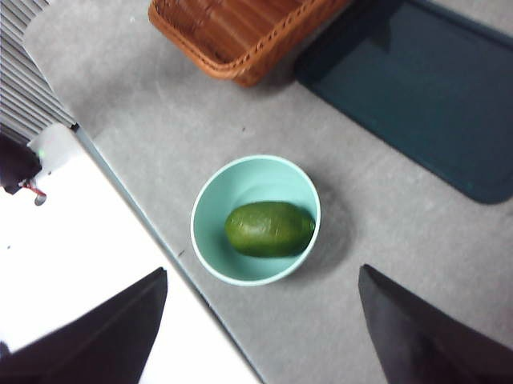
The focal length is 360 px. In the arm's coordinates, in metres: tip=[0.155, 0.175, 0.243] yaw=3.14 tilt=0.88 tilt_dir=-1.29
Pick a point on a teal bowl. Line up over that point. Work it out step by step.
Teal bowl: pixel (210, 260)
Going straight down, the gripper lands at: (344, 335)
Gap right in the picture ~ -0.105 m
Gap up in the picture ~ 0.059 m
Picture right, in the arm's axes = (cos(yaw), sin(yaw)) = (cos(3.14), sin(3.14)) = (-1.000, 0.002)
Picture up, in the arm's axes = (-sin(yaw), cos(yaw)) = (-0.002, -1.000)
Move = gap right * picture right + gap up * picture up = -0.105 * (-1.000, 0.002) + 0.059 * (-0.002, -1.000) = (0.105, -0.059) m
Goal = tip + move = (0.155, 0.175) + (0.105, -0.059) = (0.260, 0.116) m
Distance to move = sqrt(0.105**2 + (-0.059)**2) = 0.120 m
Lined up to begin with (within 0.02 m)? 0.120 >= 0.02, so no
